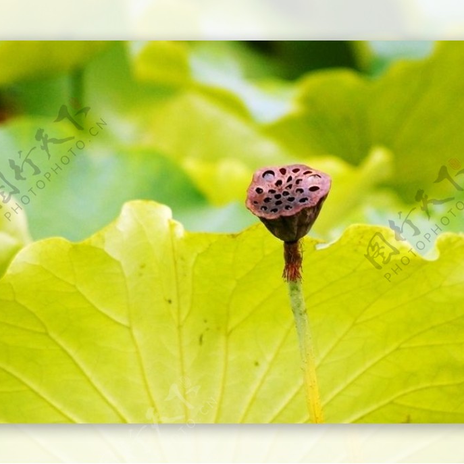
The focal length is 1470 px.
### Seen from the camera, which is farther off, the green leaf in background near 208,331 or the lotus seed pod?
the green leaf in background

### Of the spot at 44,80 and the spot at 206,360, which is a longer way from the camera?
the spot at 44,80

### What's the as-the-crow-flies distance from the green leaf in background near 208,331 to the lotus seed pod near 288,198, in m?
about 0.3 meters

